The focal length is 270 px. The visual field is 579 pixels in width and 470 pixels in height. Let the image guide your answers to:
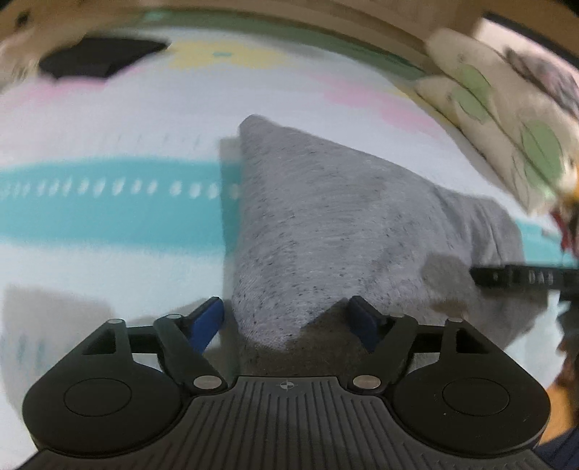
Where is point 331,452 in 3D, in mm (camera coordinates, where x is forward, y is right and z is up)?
(38, 8, -40)

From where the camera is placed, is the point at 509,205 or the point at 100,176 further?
the point at 509,205

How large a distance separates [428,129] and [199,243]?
49.4cm

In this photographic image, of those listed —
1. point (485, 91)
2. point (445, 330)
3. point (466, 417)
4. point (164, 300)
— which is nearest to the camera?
point (466, 417)

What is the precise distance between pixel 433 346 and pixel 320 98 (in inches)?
15.29

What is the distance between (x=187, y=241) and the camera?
0.512ft

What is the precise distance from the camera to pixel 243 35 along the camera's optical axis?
570mm

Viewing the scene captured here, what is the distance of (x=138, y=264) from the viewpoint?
136mm

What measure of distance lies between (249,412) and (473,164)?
1.836ft

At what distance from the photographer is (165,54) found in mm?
380

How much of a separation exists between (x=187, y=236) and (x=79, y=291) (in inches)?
2.98

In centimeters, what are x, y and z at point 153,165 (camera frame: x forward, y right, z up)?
(18.9, -10.6, 5.8)

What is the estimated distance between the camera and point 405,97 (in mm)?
563

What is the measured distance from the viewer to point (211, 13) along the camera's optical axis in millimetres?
674

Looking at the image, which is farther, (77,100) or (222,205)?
(77,100)

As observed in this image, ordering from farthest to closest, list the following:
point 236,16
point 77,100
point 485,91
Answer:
point 236,16, point 485,91, point 77,100

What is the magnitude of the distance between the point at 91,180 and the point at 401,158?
0.337 m

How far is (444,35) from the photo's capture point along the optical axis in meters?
0.471

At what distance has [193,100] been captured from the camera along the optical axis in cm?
27.4

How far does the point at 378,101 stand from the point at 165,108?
39.9cm

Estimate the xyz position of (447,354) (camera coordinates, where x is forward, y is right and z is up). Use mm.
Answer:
(64, 47, -35)

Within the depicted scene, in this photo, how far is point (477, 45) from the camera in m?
0.398

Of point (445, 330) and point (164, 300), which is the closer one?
point (445, 330)
